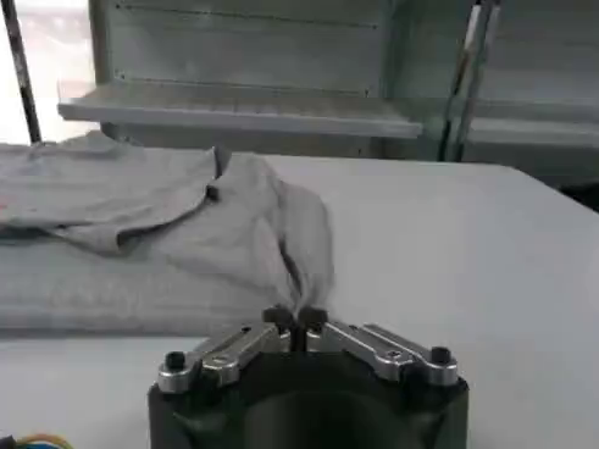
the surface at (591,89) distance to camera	4.8 ft
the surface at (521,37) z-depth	4.5 ft
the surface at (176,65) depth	4.2 ft
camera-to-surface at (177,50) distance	4.2 ft
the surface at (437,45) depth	3.6 ft
